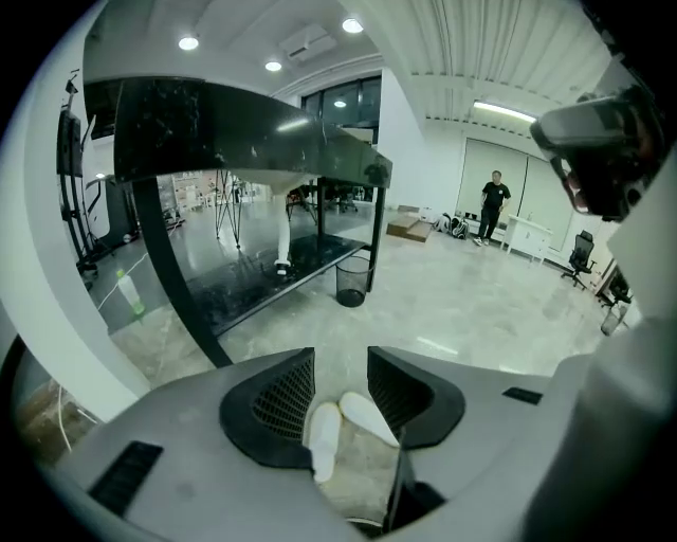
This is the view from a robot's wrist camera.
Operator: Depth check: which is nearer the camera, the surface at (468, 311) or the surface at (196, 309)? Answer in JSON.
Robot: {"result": "surface at (196, 309)"}
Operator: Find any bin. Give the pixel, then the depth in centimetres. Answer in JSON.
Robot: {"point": [351, 283], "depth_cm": 90.5}
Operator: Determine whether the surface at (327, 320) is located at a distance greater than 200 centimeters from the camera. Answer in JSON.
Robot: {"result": false}
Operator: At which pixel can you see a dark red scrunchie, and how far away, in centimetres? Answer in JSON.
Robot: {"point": null, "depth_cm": null}
